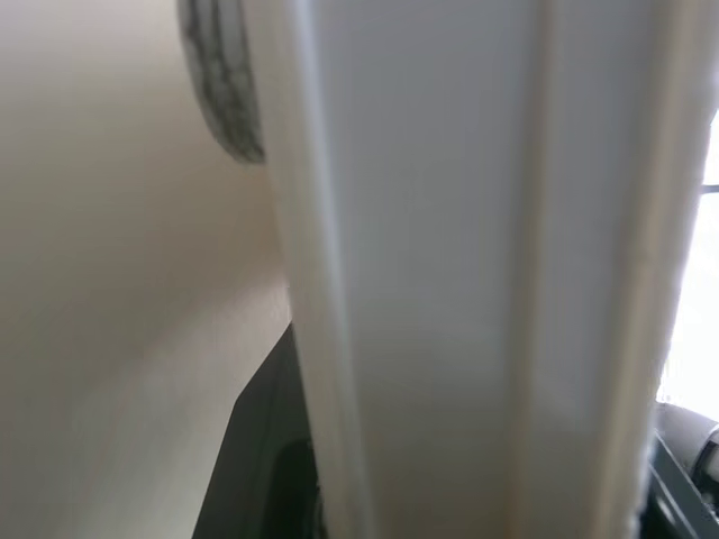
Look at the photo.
The photo places the spot at (239,416) at a depth of 6.4 centimetres.
In the real scene, the spot at (666,199) and the spot at (665,102) are separated by 1.0 centimetres, point to point.
The distance from the camera to the spot at (665,102) is 4.5 centimetres.
Measured from the camera, the spot at (670,163) is 4.6 centimetres away.
